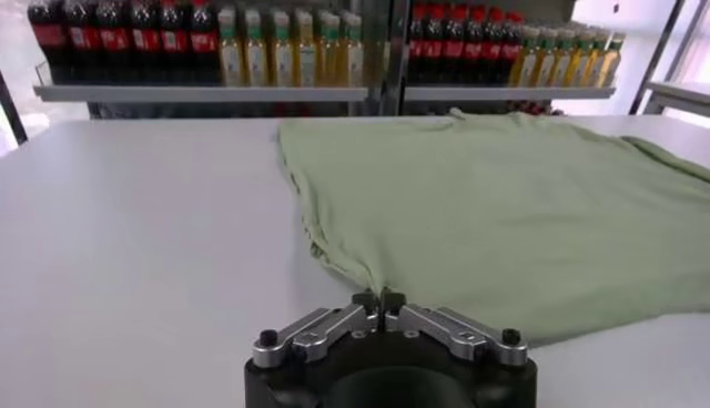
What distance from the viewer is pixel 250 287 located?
27.8cm

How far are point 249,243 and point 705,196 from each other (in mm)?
550

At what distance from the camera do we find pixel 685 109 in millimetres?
1145

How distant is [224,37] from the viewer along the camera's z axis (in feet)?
3.265

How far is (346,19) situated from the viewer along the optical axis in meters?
1.071

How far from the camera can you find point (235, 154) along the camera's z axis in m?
0.482

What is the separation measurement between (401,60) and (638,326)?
909 millimetres

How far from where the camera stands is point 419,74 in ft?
3.910

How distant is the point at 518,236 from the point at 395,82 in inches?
31.94

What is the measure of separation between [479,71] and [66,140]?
1.166 m

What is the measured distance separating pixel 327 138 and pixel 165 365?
390 mm

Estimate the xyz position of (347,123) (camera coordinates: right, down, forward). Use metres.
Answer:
(-0.012, -0.144, 0.611)

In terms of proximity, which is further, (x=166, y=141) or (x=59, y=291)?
(x=166, y=141)

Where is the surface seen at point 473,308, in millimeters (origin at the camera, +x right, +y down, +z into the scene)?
(91, 76, 281)

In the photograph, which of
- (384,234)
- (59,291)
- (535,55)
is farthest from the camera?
(535,55)

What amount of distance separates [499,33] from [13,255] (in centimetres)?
130.9

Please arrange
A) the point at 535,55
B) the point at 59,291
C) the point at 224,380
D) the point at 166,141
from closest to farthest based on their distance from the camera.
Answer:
the point at 224,380 < the point at 59,291 < the point at 166,141 < the point at 535,55

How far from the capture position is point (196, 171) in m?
0.435

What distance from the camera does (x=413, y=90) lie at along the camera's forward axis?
1.165 metres

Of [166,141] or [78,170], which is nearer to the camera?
[78,170]

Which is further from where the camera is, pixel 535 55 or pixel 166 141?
pixel 535 55

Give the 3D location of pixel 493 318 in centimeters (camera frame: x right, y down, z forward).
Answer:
(10.5, 8.2, 27.6)

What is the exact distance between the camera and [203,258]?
30.3 centimetres
